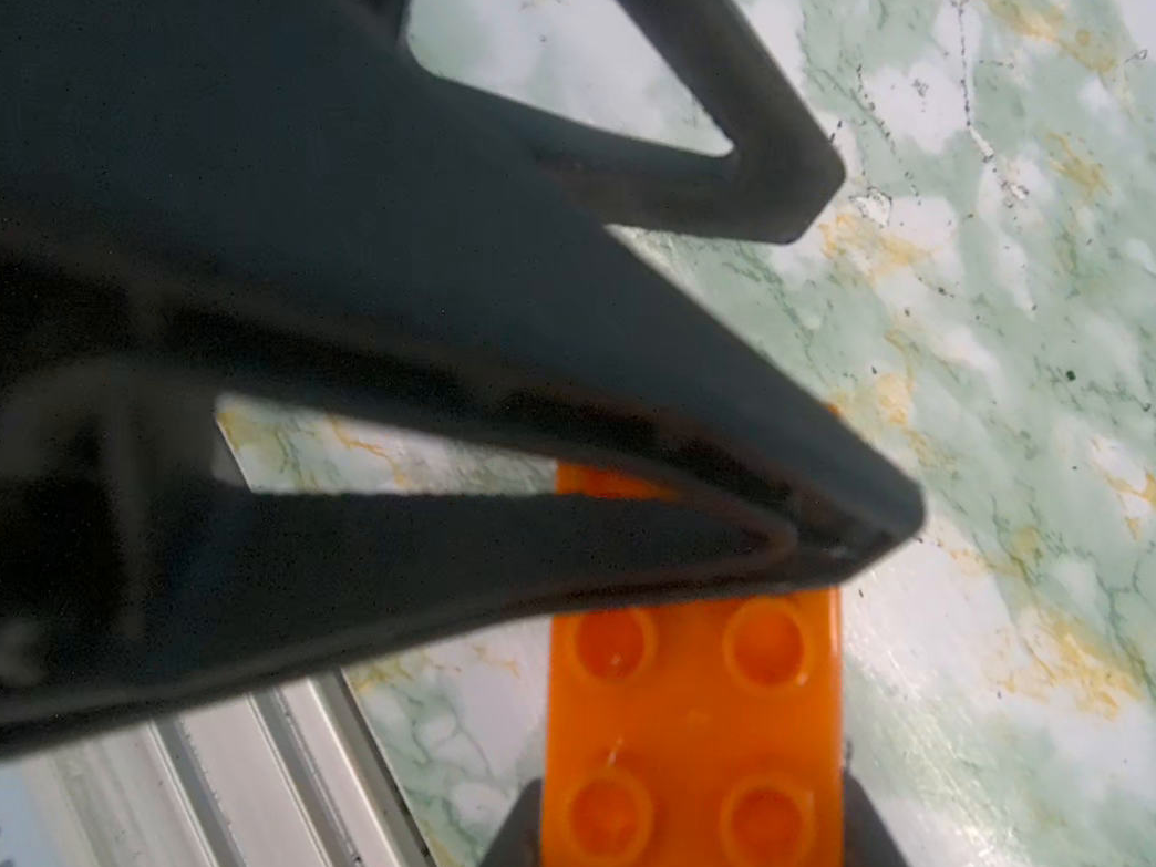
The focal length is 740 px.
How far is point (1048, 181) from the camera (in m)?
0.232
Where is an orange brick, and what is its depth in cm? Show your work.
Pixel: (694, 821)
Edges: (542, 829), (842, 829)
Size in pixels = 842 - 542 = 300 px
Physical size: about 3.1 cm
Distance = focal length * physical size / size in pixels = 740 * 3.1 / 300 = 7.6 cm
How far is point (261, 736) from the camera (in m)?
0.228
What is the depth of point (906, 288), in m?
0.231
